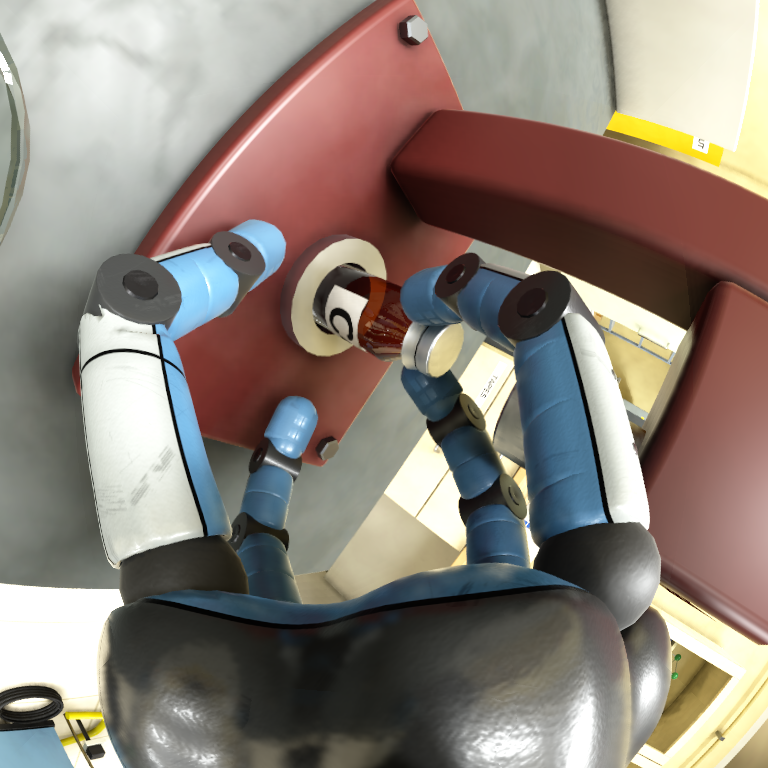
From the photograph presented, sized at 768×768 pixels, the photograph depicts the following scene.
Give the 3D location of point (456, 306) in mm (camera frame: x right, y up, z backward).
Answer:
(19, 21, -102)

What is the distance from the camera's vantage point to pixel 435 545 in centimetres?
169.7

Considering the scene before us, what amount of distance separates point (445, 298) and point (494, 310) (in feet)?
0.068

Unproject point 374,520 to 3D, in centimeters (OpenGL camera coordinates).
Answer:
(-4.7, -67.3, -186.3)

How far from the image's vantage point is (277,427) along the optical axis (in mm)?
150

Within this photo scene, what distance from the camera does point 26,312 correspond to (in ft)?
0.290

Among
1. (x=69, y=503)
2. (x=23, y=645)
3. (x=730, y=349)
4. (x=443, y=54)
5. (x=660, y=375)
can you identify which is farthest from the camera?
(x=660, y=375)

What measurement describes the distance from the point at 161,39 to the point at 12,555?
0.211m

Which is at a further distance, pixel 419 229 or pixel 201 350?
pixel 419 229

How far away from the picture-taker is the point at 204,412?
0.468 feet

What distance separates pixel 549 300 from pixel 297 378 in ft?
0.415

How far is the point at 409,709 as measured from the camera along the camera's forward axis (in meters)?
0.022

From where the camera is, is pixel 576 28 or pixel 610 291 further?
pixel 576 28

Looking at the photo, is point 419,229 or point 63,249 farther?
point 419,229

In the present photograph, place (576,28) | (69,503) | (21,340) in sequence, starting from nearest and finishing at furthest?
1. (21,340)
2. (69,503)
3. (576,28)

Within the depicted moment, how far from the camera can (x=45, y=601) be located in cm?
94.4

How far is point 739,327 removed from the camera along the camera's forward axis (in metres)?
0.070

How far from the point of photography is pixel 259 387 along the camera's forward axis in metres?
0.159

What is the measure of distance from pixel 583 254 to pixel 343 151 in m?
0.095

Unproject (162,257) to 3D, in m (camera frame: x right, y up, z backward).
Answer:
(-0.045, 0.026, -0.069)

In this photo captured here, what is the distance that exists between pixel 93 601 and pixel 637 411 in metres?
4.992

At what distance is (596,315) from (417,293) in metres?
4.654

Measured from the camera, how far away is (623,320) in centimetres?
267.7
